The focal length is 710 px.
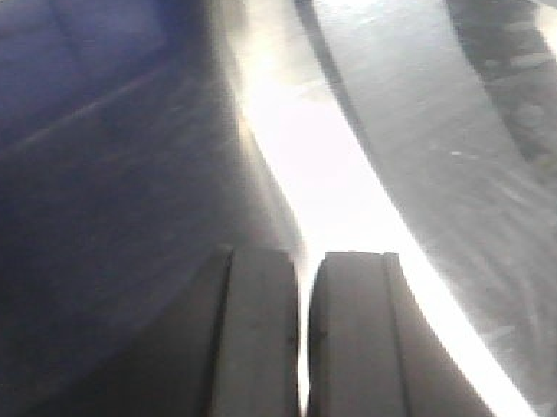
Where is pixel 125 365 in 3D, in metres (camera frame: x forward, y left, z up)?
(0.082, 0.017, -0.017)

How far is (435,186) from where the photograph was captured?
0.307 metres

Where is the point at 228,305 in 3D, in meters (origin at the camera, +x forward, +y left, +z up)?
(0.096, 0.007, -0.013)

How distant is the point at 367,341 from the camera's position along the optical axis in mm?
89

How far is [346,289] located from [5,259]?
22.5 centimetres

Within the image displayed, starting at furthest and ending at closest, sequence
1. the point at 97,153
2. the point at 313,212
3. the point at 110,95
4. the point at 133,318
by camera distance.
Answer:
the point at 110,95
the point at 97,153
the point at 313,212
the point at 133,318

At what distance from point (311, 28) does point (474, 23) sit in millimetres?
97

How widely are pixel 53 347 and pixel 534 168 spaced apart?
0.678 ft

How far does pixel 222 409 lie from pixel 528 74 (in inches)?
12.96

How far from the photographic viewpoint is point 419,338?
91 mm

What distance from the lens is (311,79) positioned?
385 mm

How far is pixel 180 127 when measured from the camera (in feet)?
1.163

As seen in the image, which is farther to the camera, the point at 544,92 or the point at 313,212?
the point at 544,92

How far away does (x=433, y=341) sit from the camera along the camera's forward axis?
0.091 meters

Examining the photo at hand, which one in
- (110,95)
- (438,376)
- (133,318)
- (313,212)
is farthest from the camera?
(110,95)

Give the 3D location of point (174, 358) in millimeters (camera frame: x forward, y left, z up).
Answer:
(84, 12, -17)

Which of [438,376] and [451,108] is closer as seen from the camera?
[438,376]

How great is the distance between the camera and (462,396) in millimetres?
80

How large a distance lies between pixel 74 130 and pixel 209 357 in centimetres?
30.0

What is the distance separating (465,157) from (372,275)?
0.757 ft

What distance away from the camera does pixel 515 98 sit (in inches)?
13.81

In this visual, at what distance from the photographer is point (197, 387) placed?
0.255ft

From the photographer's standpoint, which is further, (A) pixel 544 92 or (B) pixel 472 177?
(A) pixel 544 92
